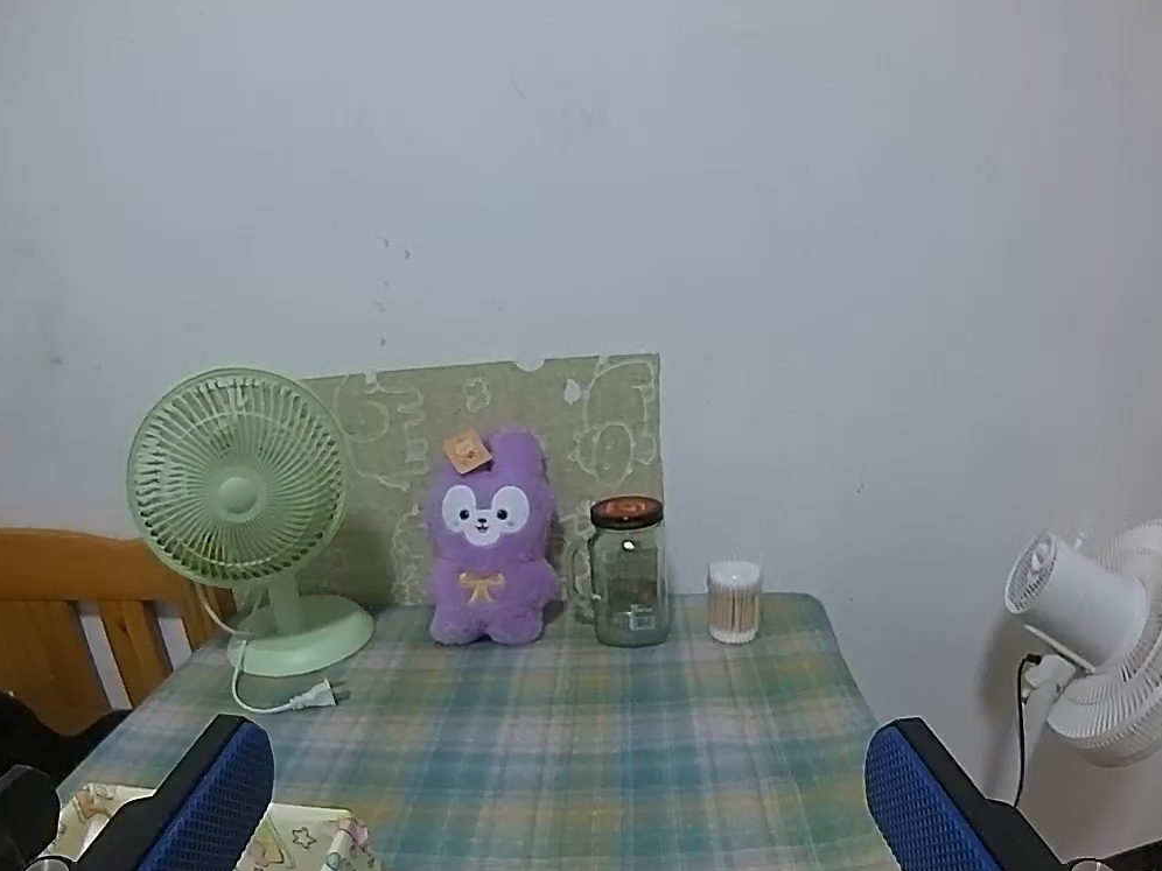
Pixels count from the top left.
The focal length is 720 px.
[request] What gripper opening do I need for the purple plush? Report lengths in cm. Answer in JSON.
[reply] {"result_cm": 12.0}
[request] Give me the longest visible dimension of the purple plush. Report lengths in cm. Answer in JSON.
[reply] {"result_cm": 21.1}
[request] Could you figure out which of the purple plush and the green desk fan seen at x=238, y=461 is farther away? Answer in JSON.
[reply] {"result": "purple plush"}
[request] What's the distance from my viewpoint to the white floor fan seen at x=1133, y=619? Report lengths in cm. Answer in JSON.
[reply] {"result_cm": 58.1}
